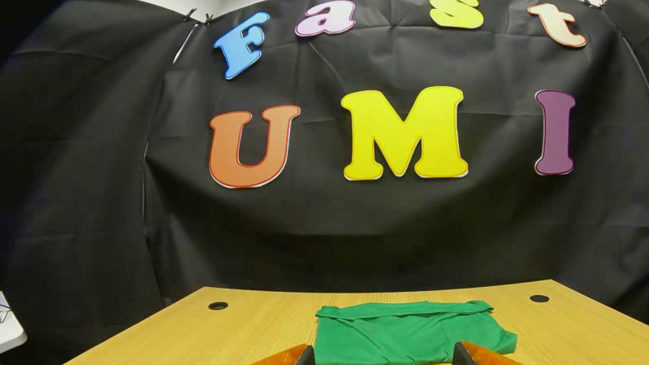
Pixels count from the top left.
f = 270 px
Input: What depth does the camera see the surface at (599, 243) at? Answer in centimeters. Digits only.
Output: 46
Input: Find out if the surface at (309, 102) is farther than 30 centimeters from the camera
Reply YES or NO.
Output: YES
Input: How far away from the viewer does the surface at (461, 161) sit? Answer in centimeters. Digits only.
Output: 67
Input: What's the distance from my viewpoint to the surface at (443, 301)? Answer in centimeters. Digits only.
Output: 56
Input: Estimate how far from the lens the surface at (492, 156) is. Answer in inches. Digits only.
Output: 25
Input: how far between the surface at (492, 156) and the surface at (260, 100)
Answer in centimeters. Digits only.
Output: 76
